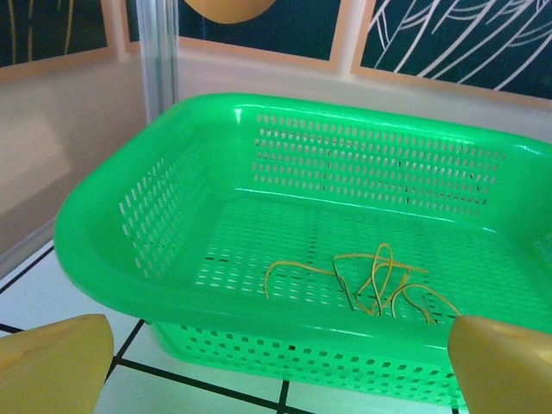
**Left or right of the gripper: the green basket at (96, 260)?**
Left, that's it.

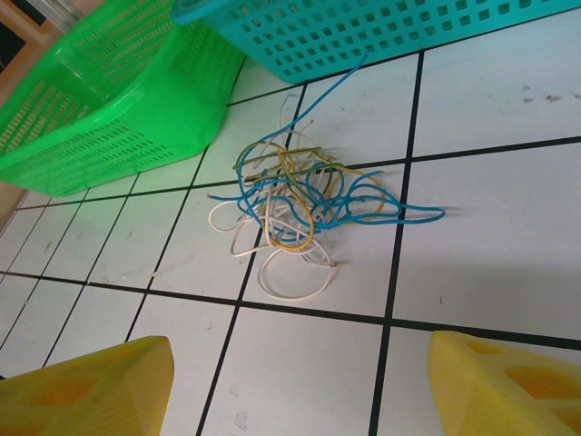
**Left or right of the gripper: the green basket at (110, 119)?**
Left, that's it.

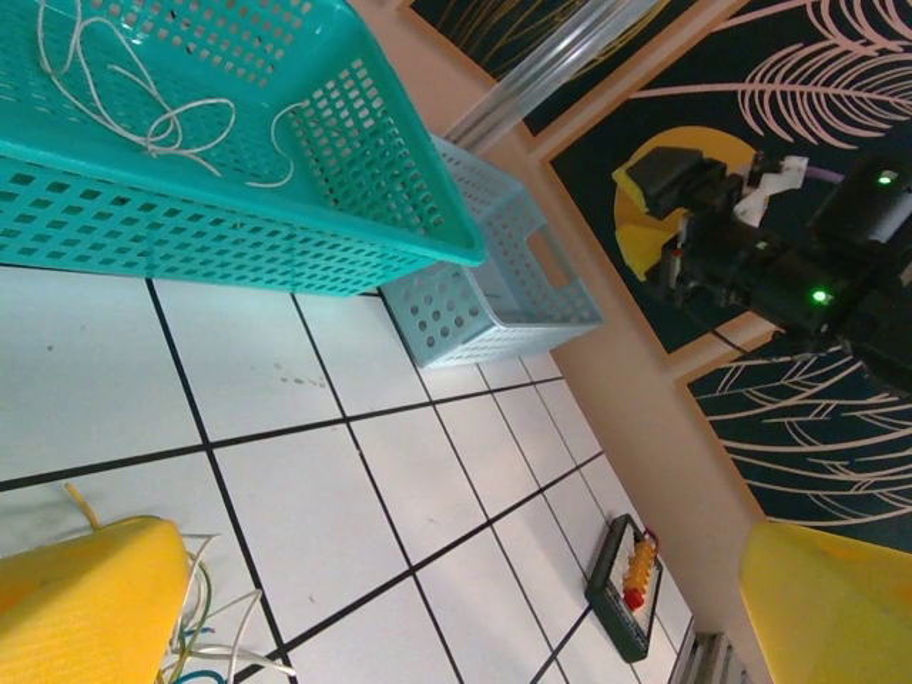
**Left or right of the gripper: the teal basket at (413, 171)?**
Left, that's it.

